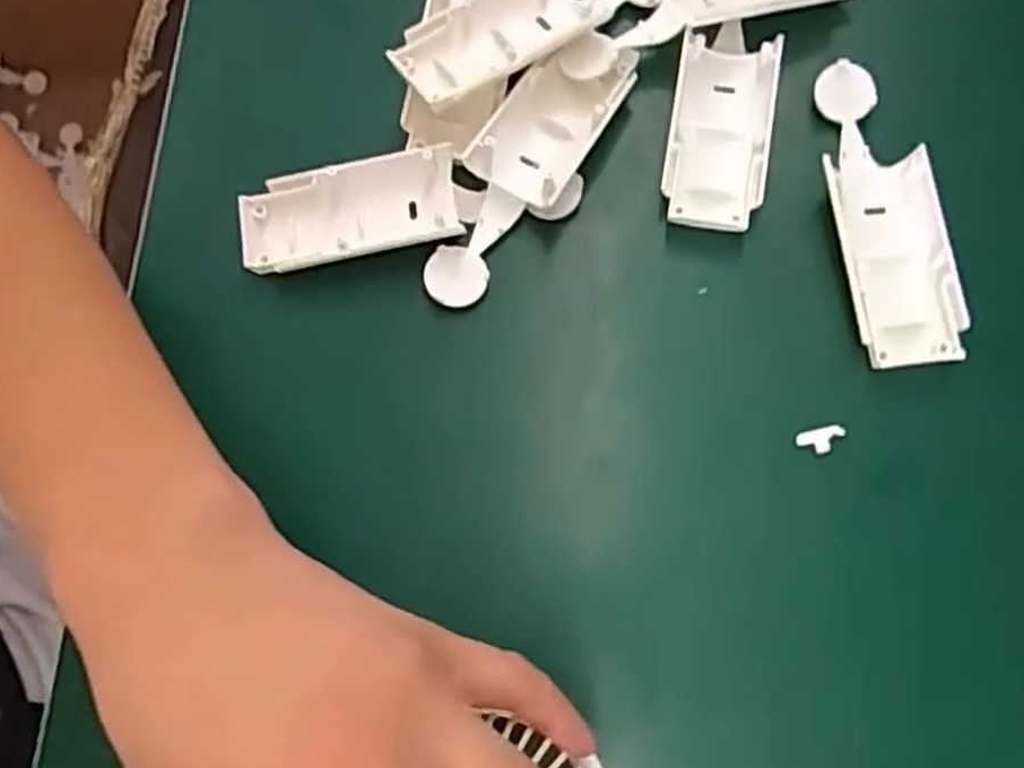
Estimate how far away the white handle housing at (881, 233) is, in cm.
35.0
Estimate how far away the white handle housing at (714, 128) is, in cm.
36.4
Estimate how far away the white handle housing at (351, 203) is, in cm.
35.0
